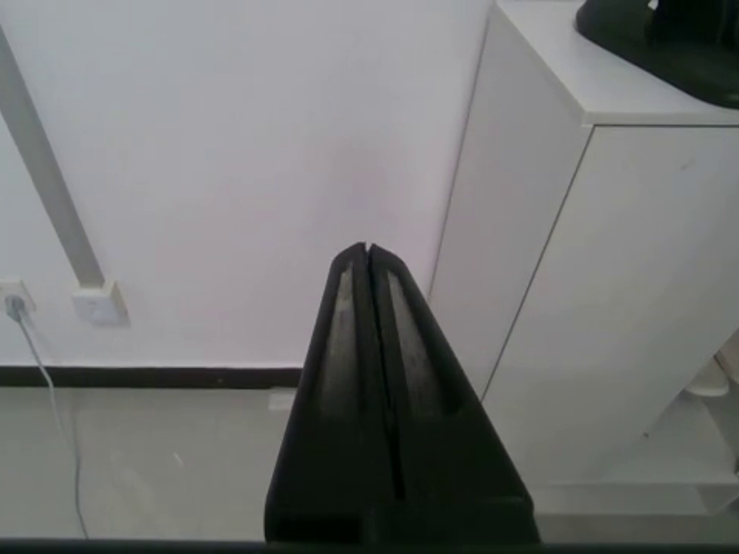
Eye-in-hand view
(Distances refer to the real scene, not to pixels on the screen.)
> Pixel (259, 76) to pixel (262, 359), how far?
53.6 cm
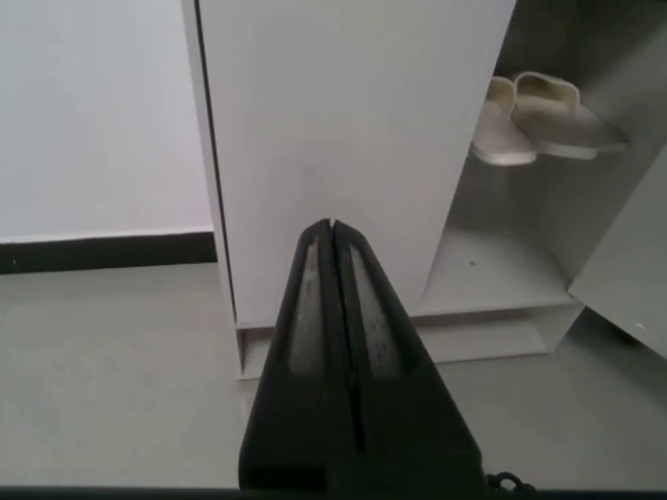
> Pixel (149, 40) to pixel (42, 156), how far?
23.6 cm
